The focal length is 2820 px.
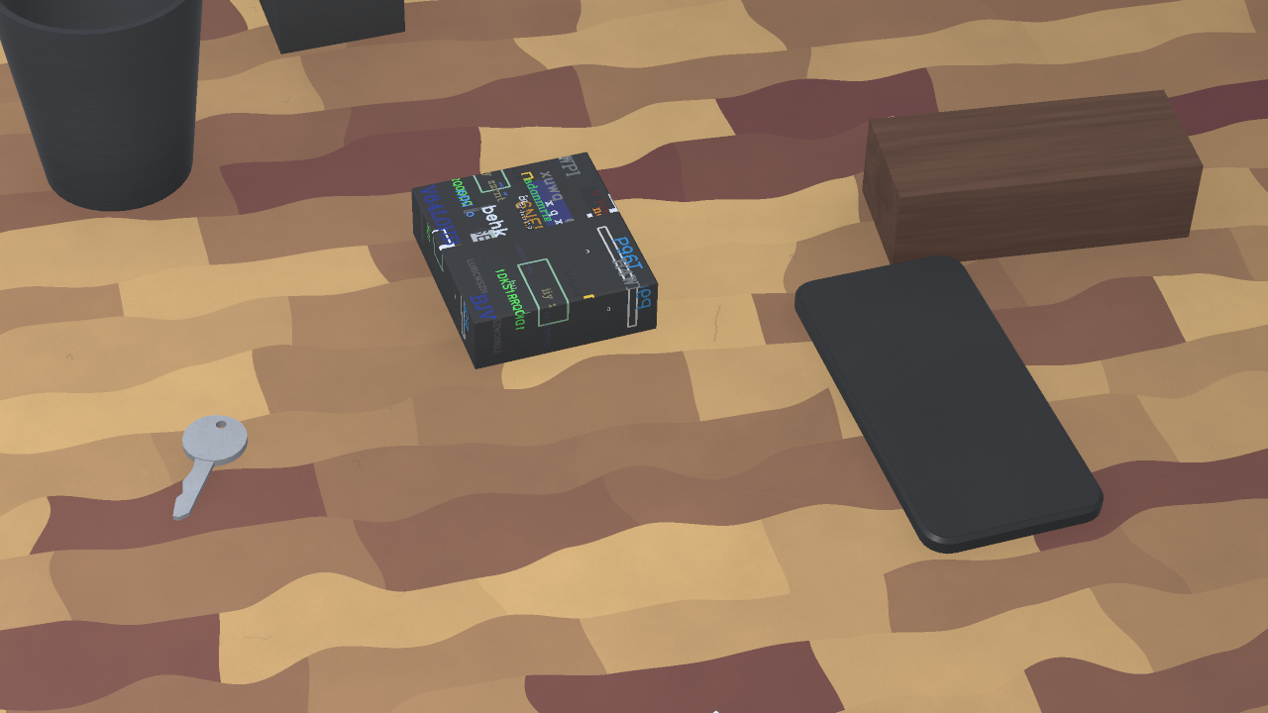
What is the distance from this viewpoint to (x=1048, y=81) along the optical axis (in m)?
1.22

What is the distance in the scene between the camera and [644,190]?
45.74 inches

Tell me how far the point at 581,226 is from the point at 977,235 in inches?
6.26

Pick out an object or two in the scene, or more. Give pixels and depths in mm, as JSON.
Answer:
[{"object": "key", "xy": [208, 455], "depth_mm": 1041}, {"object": "block", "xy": [1030, 177], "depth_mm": 1114}]

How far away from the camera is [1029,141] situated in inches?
44.54

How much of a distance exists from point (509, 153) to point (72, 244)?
18.4 cm

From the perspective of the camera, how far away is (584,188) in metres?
1.12

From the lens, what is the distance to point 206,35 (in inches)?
48.51

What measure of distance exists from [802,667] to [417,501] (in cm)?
15.8

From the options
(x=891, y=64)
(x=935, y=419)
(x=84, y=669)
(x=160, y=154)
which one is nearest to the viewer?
(x=84, y=669)

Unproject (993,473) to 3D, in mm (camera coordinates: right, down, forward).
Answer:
(132, 43, 1035)

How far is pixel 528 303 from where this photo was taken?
1072mm

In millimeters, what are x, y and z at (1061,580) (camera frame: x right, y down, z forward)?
(153, 80, 1009)

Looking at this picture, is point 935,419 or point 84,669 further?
point 935,419

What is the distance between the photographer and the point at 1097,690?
972 mm

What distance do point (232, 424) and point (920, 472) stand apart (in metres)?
0.26

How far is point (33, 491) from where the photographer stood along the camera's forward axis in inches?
40.52

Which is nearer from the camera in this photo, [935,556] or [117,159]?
[935,556]
